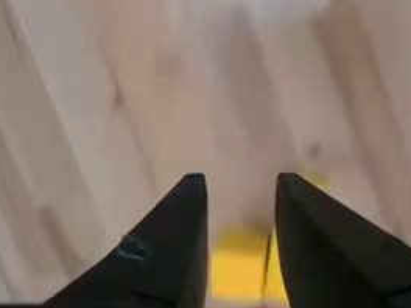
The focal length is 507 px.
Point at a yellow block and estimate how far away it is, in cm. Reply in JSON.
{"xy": [242, 262], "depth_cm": 28.0}
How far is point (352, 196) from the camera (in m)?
0.29
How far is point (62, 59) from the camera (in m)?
0.31
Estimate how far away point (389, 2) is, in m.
0.26
